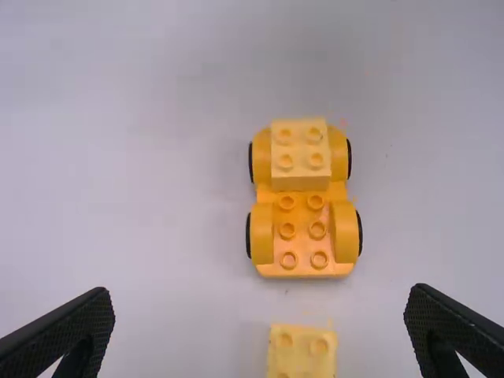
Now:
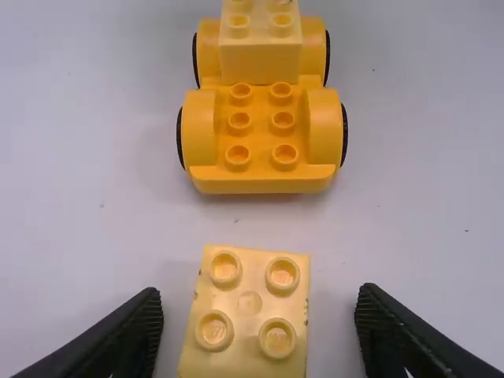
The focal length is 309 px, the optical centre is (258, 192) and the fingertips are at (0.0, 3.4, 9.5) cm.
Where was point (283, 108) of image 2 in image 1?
[317, 216]
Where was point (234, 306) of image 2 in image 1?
[292, 368]
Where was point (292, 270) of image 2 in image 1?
[326, 345]
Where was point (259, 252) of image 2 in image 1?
[305, 332]
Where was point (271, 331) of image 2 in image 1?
out of view
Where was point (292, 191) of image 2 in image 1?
[324, 278]
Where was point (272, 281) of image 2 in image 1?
[314, 352]
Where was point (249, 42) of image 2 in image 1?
[293, 175]
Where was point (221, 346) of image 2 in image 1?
out of view
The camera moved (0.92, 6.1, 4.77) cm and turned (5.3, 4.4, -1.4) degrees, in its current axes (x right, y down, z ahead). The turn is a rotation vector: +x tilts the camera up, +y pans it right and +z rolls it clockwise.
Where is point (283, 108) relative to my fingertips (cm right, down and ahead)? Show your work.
Same point in image 1: (317, 216)
Lens distortion: small
Corrected for the turn = (317, 216) rotated by (-5.3, -4.4, 1.4) degrees = (292, 246)
Shift in y = 246 - 108 = 138 px
Pixels from centre = 246 - 192 = 54 px
Depth = (focal length * move down - pixels from centre * move ahead) / shift = (309 * 6.1 - 54 * 4.77) / 138 = (1884.9 - 257.58) / 138 = 1627.32 / 138 = 11.8 cm
Right of the camera = (x - centre x) * depth / focal length = (283 - 258) * 11.8 / 309 = 1.0 cm
Down from the camera = (y - centre y) * depth / focal length = (108 - 192) * 11.8 / 309 = -3.2 cm
Offset = (right, down, depth) - fingertips = (1.0, -3.2, 11.8) - (0.0, 3.4, 9.5) = (1.0, -6.6, 2.3) cm
Would closing now pinch that exact spot? no
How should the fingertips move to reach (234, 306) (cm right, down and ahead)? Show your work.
Same point in image 1: (292, 368)
Lens distortion: small
Corrected for the turn = (292, 368) rotated by (-5.3, -4.4, 1.4) degrees = (265, 408)
Shift in y = 408 - 306 = 102 px
Pixels from centre = 408 - 192 = 216 px
Depth = (focal length * move down - pixels from centre * move ahead) / shift = (309 * 6.1 - 216 * 4.77) / 102 = (1884.9 - 1030.32) / 102 = 854.58 / 102 = 8.4 cm
Right of the camera = (x - centre x) * depth / focal length = (234 - 258) * 8.4 / 309 = -0.7 cm
Down from the camera = (y - centre y) * depth / focal length = (306 - 192) * 8.4 / 309 = 3.1 cm
Offset = (right, down, depth) - fingertips = (-0.7, 3.1, 8.4) - (0.0, 3.4, 9.5) = (-0.7, -0.3, -1.1) cm
Would closing now pinch that exact spot? yes
